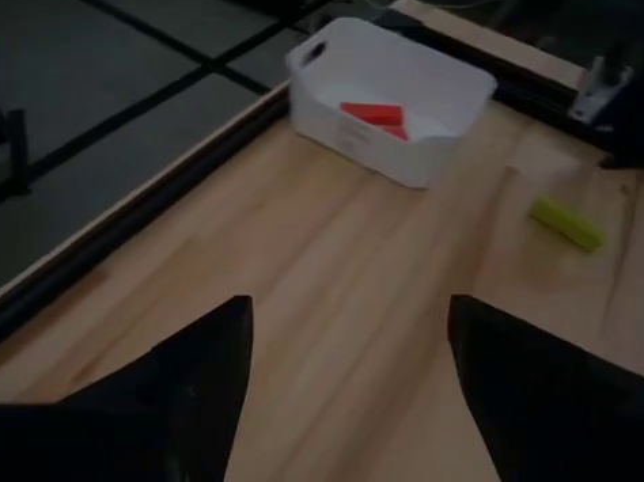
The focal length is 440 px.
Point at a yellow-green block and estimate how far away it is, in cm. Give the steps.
Position in the image: (549, 212)
Edge pixels: (534, 203), (602, 244)
Apparent span = sqrt((602 - 534)^2 + (244 - 203)^2) = 79 px
Physical span ≈ 7.6 cm
Distance = focal length * physical span / apparent span = 440 * 7.6 / 79 = 42.3 cm
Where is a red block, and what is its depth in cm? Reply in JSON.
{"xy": [386, 114], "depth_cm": 51.6}
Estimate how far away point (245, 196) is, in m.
0.443
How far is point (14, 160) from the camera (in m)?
1.569
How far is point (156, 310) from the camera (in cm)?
35.9
